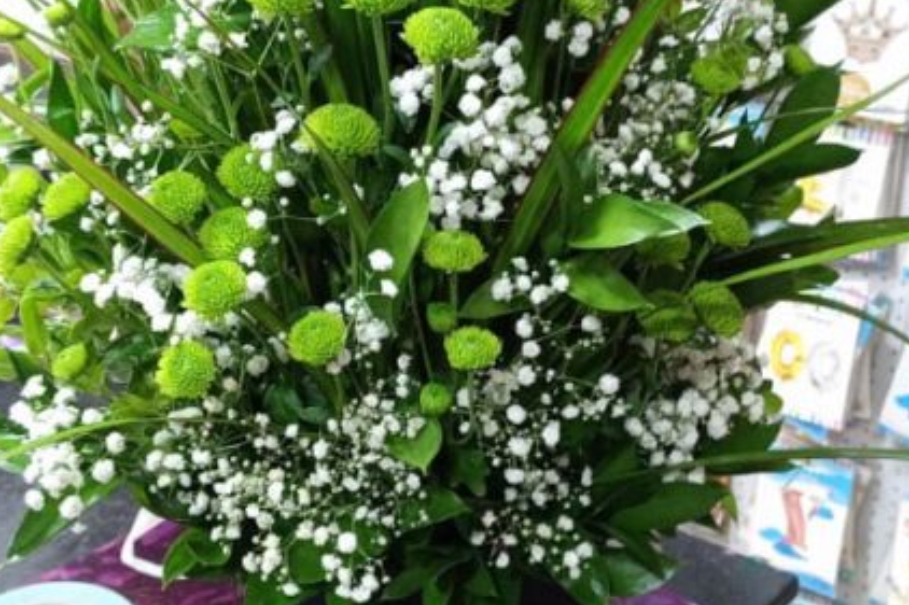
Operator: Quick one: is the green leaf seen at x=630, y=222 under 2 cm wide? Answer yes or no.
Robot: No.
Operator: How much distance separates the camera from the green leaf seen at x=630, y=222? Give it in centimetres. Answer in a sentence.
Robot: By my estimate, the green leaf seen at x=630, y=222 is 119.6 cm from the camera.
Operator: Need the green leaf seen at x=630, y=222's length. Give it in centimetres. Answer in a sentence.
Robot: The estimated length of the green leaf seen at x=630, y=222 is 8.8 cm.
